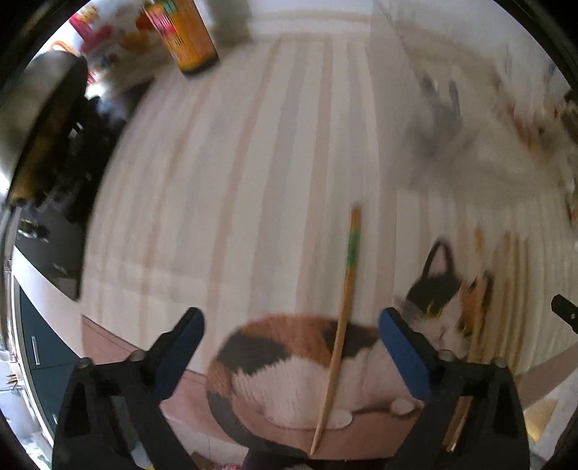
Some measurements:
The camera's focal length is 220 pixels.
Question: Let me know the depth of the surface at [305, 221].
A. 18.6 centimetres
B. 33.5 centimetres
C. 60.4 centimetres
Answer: A.

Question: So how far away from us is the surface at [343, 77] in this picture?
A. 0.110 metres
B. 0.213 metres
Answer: B.

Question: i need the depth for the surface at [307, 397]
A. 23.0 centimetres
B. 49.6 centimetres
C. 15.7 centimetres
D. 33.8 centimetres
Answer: C.

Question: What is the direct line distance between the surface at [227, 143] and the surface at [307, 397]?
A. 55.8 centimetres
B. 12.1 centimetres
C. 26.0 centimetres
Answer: C.

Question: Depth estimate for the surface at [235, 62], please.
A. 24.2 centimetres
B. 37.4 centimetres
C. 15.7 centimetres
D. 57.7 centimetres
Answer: A.

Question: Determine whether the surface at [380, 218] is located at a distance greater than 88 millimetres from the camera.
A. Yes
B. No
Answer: A.

